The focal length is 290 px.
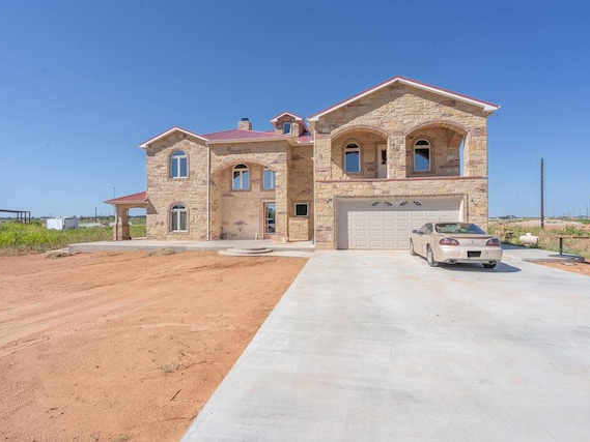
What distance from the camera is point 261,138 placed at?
17.9 meters

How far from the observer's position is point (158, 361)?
147 inches

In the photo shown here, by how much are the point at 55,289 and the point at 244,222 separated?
1229 cm

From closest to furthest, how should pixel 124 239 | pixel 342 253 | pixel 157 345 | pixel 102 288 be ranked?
pixel 157 345 → pixel 102 288 → pixel 342 253 → pixel 124 239

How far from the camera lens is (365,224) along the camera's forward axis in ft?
46.9

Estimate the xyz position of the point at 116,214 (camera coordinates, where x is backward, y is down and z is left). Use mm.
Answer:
(-20299, -443, 12478)

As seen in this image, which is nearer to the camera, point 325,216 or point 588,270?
point 588,270

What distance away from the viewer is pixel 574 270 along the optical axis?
996 cm

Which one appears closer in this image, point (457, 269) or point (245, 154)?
point (457, 269)

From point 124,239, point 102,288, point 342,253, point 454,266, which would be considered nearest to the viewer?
point 102,288

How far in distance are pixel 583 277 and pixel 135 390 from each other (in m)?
10.8

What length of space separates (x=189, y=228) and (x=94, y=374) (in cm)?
1632

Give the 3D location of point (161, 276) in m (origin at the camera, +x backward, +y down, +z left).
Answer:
(-9.68, 1.86, 4.45)

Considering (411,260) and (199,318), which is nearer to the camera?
(199,318)

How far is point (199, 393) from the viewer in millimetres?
3030

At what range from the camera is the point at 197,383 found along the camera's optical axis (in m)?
3.23

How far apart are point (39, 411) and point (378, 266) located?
874 cm

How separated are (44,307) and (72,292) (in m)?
1.47

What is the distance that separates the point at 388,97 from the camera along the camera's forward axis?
48.4ft

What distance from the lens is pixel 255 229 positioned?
1984cm

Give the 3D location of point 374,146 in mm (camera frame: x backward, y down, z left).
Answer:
(-16796, -4249, -4523)

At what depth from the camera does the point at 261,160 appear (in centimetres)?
1819

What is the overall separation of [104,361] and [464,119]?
641 inches
